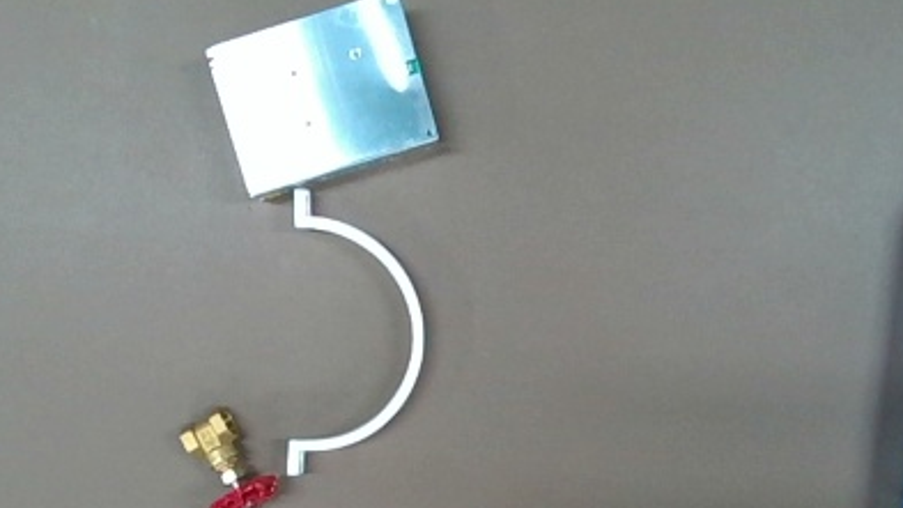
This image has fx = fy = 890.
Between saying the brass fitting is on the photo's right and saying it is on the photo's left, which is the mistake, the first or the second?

The first.

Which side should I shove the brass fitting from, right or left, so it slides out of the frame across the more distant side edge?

Left.

